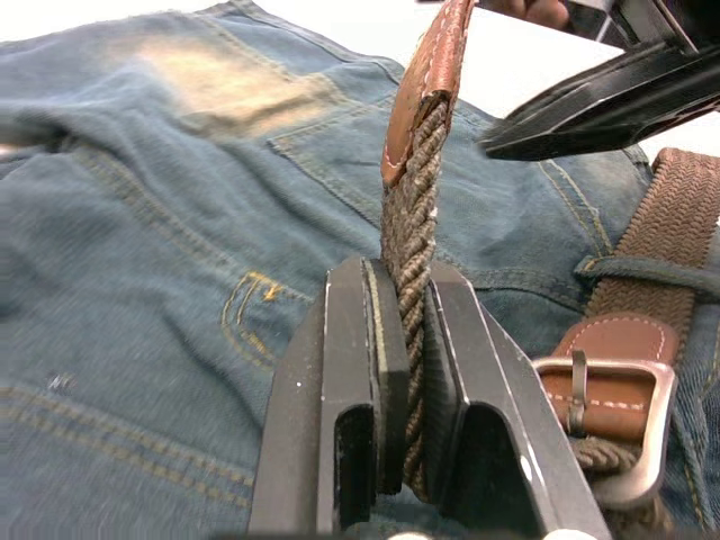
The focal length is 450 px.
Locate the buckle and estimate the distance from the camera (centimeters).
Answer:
[614,422], 10.7 centimeters

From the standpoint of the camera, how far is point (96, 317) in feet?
0.645

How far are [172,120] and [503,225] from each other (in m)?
0.225

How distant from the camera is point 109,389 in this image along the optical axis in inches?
6.88

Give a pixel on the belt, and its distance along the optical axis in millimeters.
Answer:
(408,280), 73 millimeters

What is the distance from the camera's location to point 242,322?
0.197m

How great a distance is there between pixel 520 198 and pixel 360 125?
0.409 ft

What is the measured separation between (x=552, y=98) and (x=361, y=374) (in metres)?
0.137

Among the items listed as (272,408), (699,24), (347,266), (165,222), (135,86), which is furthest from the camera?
(135,86)

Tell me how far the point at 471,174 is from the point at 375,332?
260 millimetres

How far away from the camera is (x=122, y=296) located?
0.674 feet

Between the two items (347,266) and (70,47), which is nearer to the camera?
(347,266)

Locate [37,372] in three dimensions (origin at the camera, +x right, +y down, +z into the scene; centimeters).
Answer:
(-12.7, 4.3, 17.6)

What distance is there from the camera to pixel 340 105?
342mm

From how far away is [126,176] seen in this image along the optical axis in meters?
0.245

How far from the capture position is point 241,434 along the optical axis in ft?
0.543

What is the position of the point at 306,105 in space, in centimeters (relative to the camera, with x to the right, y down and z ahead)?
(-3.9, -11.9, 33.5)

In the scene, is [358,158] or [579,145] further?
[358,158]

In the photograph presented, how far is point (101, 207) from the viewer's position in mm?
230
